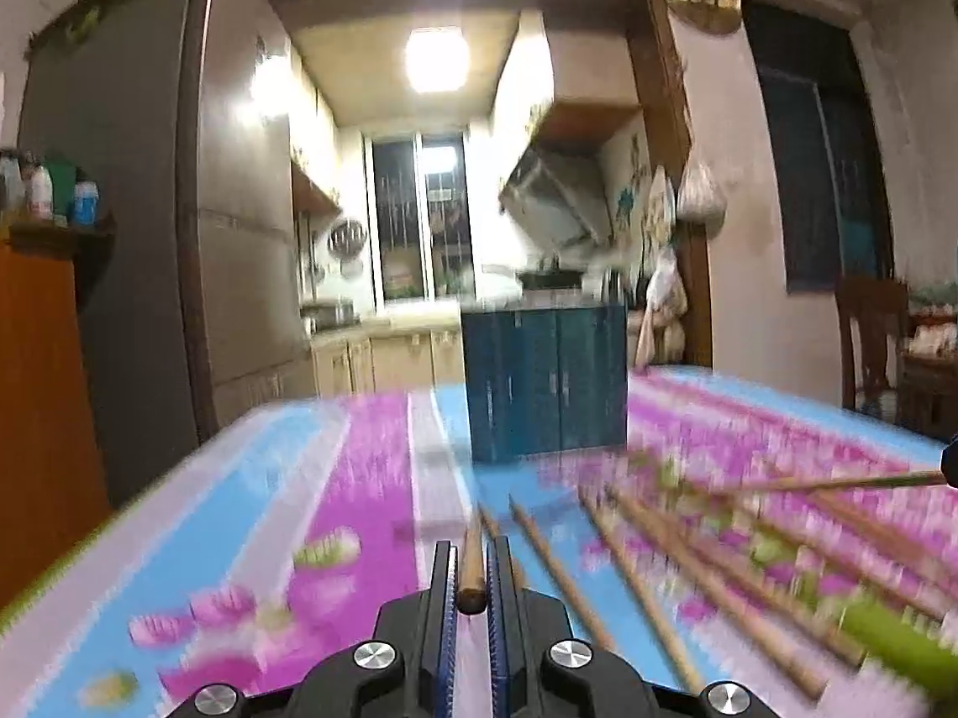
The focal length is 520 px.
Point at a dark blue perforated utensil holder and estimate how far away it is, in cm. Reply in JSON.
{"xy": [543, 384], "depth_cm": 43.1}
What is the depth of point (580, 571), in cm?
26.5
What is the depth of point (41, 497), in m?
0.650
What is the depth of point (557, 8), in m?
1.542
